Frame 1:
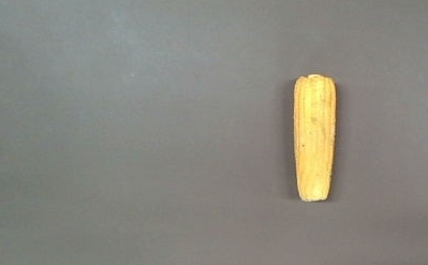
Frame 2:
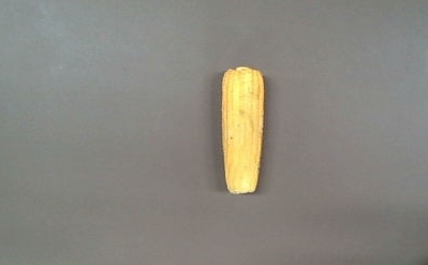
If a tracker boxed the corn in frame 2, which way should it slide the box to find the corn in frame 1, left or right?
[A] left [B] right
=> B
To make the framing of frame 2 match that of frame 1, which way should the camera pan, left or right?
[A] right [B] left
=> B
